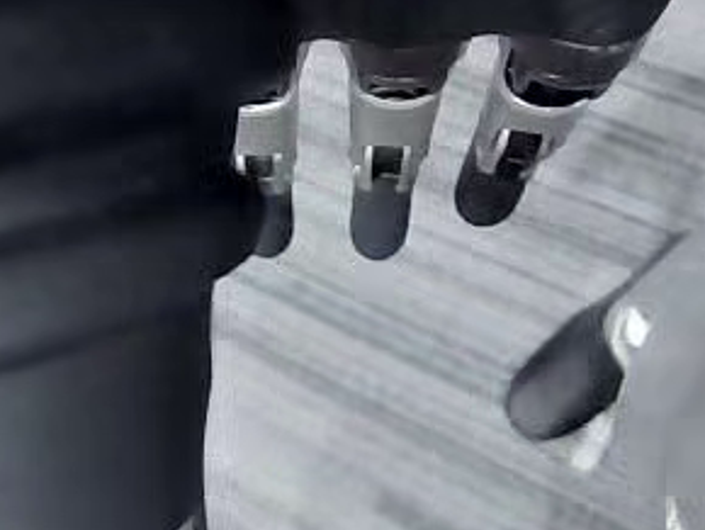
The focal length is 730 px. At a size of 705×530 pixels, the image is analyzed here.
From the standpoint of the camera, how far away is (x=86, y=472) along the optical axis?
0.057 metres

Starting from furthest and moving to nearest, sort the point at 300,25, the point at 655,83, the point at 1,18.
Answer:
the point at 655,83
the point at 300,25
the point at 1,18

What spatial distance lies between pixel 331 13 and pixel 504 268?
1.826 ft

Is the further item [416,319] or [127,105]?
[416,319]

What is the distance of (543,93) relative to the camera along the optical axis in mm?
144

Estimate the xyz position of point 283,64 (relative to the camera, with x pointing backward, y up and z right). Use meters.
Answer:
(-0.067, 0.017, -0.006)

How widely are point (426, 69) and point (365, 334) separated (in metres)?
0.515

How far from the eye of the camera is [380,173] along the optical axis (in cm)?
19.1

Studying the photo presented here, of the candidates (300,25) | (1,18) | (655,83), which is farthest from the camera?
(655,83)

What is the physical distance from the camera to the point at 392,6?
3.24 inches

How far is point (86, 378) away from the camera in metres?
0.055

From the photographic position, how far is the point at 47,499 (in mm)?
55

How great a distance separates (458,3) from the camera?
87 millimetres

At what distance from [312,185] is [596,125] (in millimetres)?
227

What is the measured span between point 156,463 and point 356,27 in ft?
0.166

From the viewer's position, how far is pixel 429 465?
0.621 metres

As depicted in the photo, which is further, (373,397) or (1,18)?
(373,397)

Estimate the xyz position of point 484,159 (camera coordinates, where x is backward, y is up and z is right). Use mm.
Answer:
(-187, 24, 30)

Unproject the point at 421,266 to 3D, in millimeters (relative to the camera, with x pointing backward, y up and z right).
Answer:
(-639, -2, 56)

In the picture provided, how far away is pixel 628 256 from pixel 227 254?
577 millimetres

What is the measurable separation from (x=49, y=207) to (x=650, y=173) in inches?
23.72

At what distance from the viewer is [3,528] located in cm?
5.5
